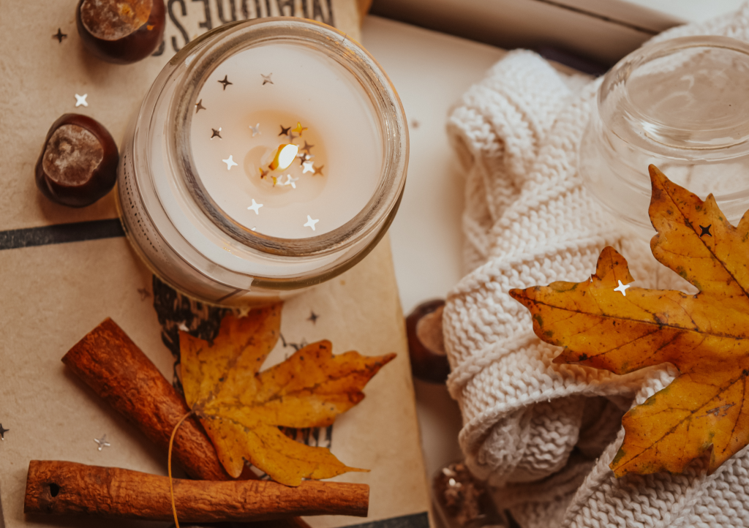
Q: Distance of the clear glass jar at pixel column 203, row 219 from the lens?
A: It's about 22.5 centimeters away.
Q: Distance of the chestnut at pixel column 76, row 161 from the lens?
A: It's about 25.0 centimeters away.
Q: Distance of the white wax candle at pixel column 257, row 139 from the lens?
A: It's about 24.8 centimeters away.
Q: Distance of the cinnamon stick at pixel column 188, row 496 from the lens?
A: It's about 25.1 centimeters away.
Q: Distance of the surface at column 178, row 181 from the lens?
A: It's about 22.5 centimeters away.
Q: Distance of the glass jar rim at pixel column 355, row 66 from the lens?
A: It's about 24.3 centimeters away.
